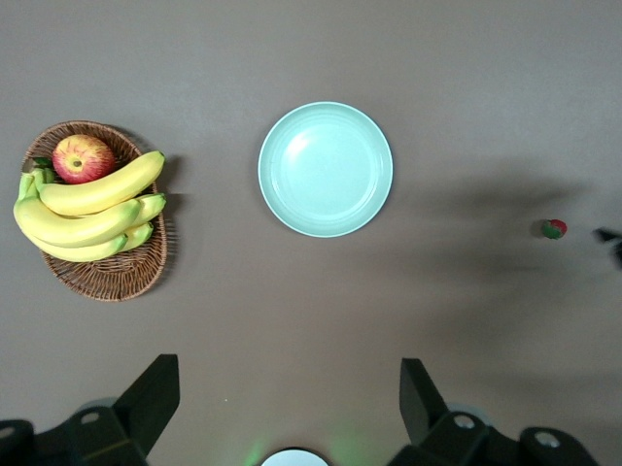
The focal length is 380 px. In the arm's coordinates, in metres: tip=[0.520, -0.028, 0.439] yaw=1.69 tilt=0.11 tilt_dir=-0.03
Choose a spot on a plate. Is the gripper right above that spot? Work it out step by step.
Plate: at (325, 155)
Going straight down, the gripper lands at: (311, 224)
Error right in the image ≈ 0.023 m
Error up in the image ≈ 0.104 m
Image right, in the arm's axes = (cos(yaw), sin(yaw)) = (cos(1.69), sin(1.69)) = (-0.119, 0.993)
Image up, in the arm's axes = (-sin(yaw), cos(yaw)) = (-0.993, -0.119)
Move = error right × image right + error up × image up = 0.023 × (-0.119, 0.993) + 0.104 × (-0.993, -0.119) = (-0.106, 0.010) m
Target = tip + move = (0.520, -0.028) + (-0.106, 0.010) = (0.414, -0.018) m
Length of the move = √((-0.106)² + 0.010²) = 0.106 m
Lined up (within 0.02 m)? 0.106 ≥ 0.02, so no
